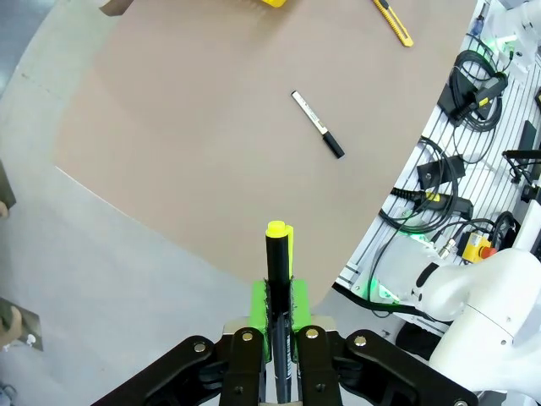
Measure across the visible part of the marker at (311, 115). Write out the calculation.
Real span ≈ 13.6 cm
Opposite edges: (293, 91), (341, 156)
Span in the image = √((341 − 293)² + (156 − 91)²) = 81 px
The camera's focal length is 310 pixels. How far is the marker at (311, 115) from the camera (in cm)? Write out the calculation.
Distance = focal length × real span ÷ span in the image = 310 × 13.6 ÷ 81 = 52.0 cm
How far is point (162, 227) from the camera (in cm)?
50.4
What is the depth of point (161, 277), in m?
1.43
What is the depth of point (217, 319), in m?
1.49
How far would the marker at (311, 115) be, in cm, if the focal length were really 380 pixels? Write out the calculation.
Distance = focal length × real span ÷ span in the image = 380 × 13.6 ÷ 81 = 63.8 cm
